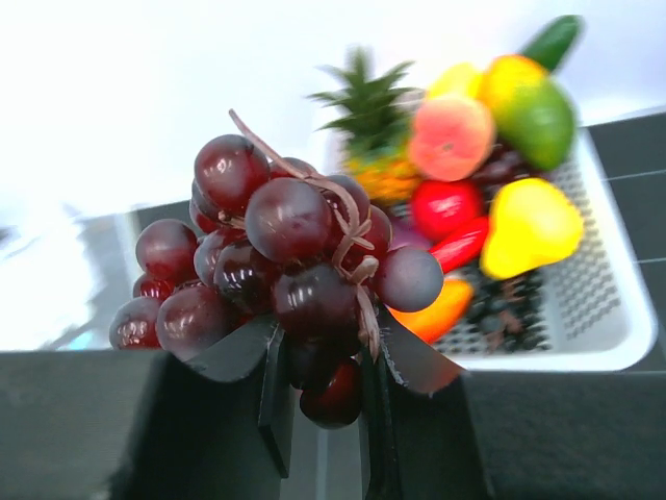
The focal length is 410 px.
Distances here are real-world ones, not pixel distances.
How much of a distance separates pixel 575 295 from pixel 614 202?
15.3 cm

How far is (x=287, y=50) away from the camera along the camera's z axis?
457mm

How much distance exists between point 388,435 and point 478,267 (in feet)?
1.182

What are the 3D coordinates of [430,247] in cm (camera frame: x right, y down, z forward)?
(9.9, -0.2, 42.4)

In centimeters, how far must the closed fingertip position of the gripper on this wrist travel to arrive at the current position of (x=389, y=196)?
31.8

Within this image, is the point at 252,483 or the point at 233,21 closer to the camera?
the point at 252,483

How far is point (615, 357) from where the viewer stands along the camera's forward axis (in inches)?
10.77

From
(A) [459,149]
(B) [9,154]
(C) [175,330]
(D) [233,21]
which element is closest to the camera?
(C) [175,330]

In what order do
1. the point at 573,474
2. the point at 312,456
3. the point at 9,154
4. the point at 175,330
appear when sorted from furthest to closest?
the point at 9,154
the point at 312,456
the point at 175,330
the point at 573,474

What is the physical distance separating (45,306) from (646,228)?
781 millimetres

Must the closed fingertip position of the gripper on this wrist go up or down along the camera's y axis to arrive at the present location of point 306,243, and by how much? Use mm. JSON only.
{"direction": "up", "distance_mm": 19}

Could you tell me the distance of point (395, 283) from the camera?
0.375 ft

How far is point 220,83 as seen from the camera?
1.627 ft

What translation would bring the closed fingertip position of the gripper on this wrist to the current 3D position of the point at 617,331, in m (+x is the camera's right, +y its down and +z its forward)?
(0.214, 0.043, 0.151)

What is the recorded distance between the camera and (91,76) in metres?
0.495

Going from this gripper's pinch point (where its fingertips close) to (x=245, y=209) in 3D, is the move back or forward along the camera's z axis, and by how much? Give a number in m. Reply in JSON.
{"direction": "back", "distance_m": 0.037}

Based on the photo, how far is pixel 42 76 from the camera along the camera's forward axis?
49.8cm

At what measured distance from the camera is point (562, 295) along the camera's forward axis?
38.3cm

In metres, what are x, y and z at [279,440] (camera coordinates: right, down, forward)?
(-0.013, 0.044, 0.093)

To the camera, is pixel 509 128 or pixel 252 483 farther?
pixel 509 128

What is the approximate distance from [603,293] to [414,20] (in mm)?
321

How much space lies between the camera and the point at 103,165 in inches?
24.48

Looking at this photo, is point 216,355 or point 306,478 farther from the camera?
point 306,478

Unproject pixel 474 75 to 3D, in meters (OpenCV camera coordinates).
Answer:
(0.136, -0.170, 0.396)

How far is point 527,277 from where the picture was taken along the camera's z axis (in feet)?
1.231

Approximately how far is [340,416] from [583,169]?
348 mm
